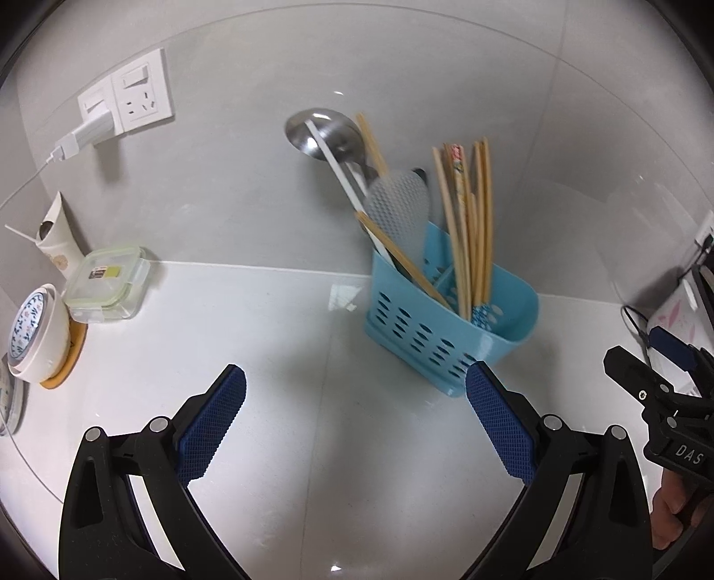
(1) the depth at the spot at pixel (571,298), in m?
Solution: 0.389 meters
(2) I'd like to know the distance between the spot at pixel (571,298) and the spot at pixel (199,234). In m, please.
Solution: 0.631 meters
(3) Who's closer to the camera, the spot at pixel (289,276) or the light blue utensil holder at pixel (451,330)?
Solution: the light blue utensil holder at pixel (451,330)
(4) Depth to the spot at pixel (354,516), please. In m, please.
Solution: 0.205 meters
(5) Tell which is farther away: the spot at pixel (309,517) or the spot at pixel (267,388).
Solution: the spot at pixel (267,388)
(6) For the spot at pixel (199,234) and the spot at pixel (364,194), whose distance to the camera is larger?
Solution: the spot at pixel (199,234)
